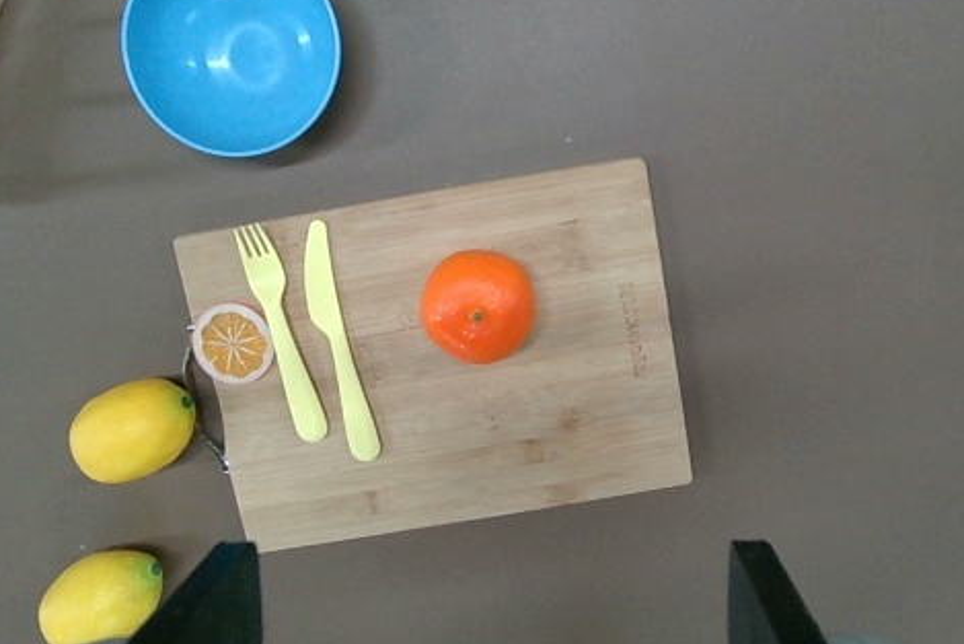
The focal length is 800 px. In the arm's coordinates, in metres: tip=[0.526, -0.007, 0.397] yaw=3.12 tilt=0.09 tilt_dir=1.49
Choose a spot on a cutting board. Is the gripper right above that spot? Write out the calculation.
Cutting board: pixel (570, 422)
Spot straight below the gripper: (535, 245)
Error right in the image: about 0.023 m
Error up in the image: about -0.128 m
Image right, in the arm's axes = (cos(yaw), sin(yaw)) = (cos(3.12), sin(3.12)) = (-1.000, 0.022)
Image up, in the arm's axes = (-sin(yaw), cos(yaw)) = (-0.022, -1.000)
Move = error right * image right + error up * image up = 0.023 * (-1.000, 0.022) + (-0.128) * (-0.022, -1.000) = (-0.020, 0.129) m
Target = tip + move = (0.526, -0.007) + (-0.020, 0.129) = (0.506, 0.122) m
Length of the move = sqrt((-0.020)^2 + 0.129^2) = 0.131 m
Lined up (within 0.02 m)? 0.131 >= 0.02, so no
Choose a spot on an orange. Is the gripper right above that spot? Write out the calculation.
Orange: pixel (479, 299)
Spot straight below the gripper: (535, 245)
Error right in the image: about -0.033 m
Error up in the image: about -0.024 m
Image right, in the arm's axes = (cos(yaw), sin(yaw)) = (cos(3.12), sin(3.12)) = (-1.000, 0.022)
Image up, in the arm's axes = (-sin(yaw), cos(yaw)) = (-0.022, -1.000)
Move = error right * image right + error up * image up = -0.033 * (-1.000, 0.022) + (-0.024) * (-0.022, -1.000) = (0.034, 0.023) m
Target = tip + move = (0.526, -0.007) + (0.034, 0.023) = (0.560, 0.016) m
Length of the move = sqrt(0.034^2 + 0.023^2) = 0.041 m
Lined up (within 0.02 m)? 0.041 >= 0.02, so no
